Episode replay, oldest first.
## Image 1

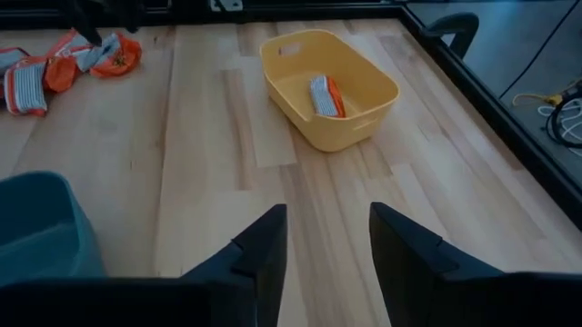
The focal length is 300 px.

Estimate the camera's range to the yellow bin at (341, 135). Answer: 29.2 cm.
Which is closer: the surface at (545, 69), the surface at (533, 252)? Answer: The surface at (533, 252).
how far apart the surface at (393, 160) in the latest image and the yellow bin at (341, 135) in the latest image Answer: 7.1 cm.
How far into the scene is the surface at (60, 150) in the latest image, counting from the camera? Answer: 30.0 cm.
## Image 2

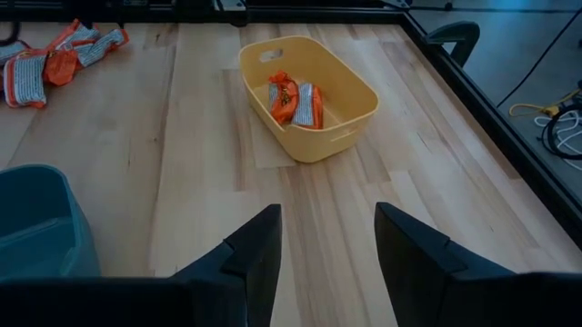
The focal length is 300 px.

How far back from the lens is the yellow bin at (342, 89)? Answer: 34.1 cm.
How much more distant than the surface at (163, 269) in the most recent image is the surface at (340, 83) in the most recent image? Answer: 11.0 cm.
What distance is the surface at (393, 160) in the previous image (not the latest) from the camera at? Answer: 32.0 cm.
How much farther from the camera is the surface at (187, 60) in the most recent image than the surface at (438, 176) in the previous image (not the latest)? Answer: 9.9 cm.
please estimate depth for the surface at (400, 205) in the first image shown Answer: 28.4 cm.
